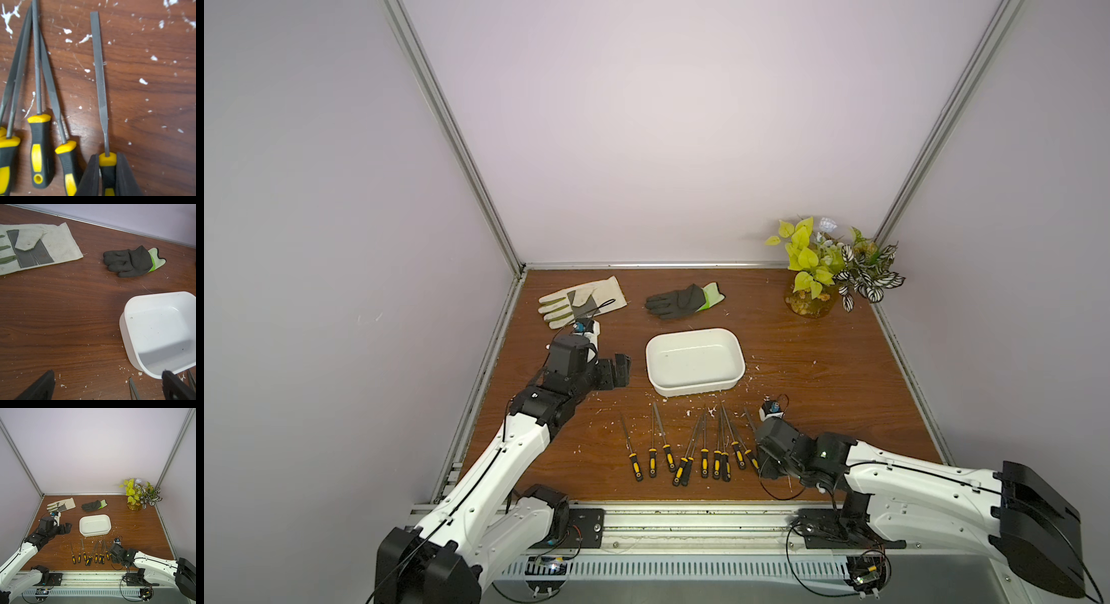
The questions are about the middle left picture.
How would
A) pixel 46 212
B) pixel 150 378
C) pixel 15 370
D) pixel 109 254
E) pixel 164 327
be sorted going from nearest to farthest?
pixel 15 370
pixel 150 378
pixel 164 327
pixel 109 254
pixel 46 212

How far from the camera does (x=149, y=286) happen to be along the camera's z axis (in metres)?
0.360

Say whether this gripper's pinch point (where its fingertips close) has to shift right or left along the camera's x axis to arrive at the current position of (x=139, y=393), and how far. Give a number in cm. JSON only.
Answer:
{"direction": "right", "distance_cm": 8.5}

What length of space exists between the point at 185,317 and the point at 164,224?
0.379 meters

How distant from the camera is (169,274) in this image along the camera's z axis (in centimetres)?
40.9

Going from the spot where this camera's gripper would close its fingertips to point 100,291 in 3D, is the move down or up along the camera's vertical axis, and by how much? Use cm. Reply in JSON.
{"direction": "up", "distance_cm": 8.5}

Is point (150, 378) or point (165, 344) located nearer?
point (150, 378)

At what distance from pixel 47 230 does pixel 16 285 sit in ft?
0.623

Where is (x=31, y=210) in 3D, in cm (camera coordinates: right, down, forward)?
(-21.3, -27.8, 39.8)

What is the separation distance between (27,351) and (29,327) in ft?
0.148

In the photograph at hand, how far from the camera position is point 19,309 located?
0.255 meters

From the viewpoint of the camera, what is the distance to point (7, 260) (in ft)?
0.970

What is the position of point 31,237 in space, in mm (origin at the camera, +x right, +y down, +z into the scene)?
(-182, -165, 333)

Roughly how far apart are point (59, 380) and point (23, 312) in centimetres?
15.5

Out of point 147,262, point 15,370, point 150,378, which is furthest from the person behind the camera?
point 147,262

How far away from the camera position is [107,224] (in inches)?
17.90

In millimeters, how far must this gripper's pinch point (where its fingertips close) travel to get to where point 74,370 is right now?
161

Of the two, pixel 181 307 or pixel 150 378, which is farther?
pixel 181 307

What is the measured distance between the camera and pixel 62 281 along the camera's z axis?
30.5cm

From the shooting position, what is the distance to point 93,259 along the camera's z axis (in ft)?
1.182

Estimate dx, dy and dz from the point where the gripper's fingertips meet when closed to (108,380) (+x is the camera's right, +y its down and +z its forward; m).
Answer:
(0.015, 0.101, 0.133)

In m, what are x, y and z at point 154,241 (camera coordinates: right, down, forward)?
(0.248, -0.244, 0.476)

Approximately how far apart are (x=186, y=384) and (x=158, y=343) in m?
0.115

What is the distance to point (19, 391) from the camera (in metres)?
0.195

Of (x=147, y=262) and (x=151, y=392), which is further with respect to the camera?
(x=147, y=262)

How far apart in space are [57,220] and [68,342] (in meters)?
0.381

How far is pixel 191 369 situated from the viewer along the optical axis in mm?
267
